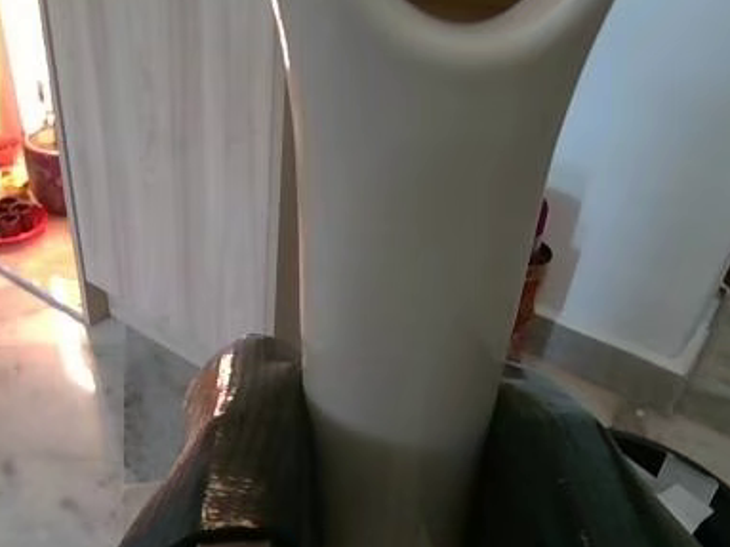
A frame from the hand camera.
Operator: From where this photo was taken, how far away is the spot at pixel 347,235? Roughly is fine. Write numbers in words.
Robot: sixty-eight millimetres
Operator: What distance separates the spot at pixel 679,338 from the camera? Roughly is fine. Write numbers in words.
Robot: one thousand two hundred thirty-two millimetres
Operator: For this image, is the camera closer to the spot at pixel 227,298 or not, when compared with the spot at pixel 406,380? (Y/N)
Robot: N
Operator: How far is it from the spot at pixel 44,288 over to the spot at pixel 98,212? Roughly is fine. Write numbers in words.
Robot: three hundred thirteen millimetres
